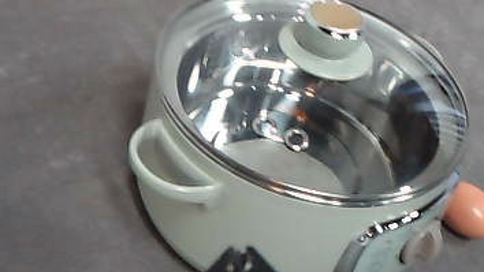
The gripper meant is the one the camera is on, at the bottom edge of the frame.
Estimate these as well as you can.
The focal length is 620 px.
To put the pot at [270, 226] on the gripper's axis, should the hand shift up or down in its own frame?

down

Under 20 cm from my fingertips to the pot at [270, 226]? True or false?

false

